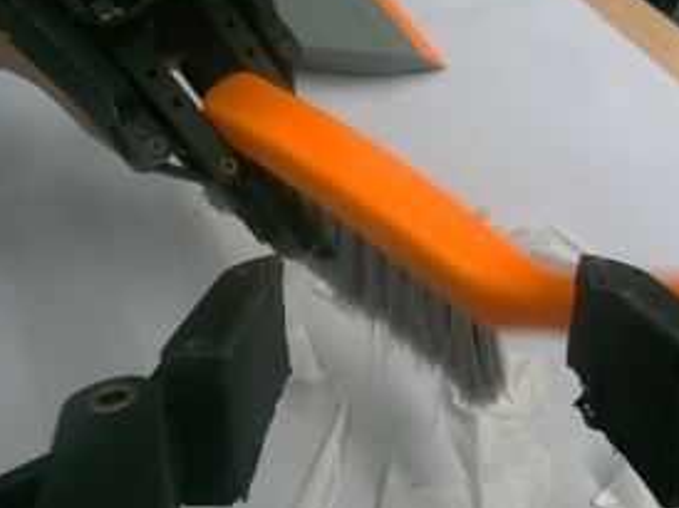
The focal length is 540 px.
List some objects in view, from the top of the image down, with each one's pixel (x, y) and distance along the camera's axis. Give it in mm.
white paper scrap: [548, 244]; 311 mm
white paper scrap: [303, 358]; 253 mm
white paper scrap: [526, 387]; 257 mm

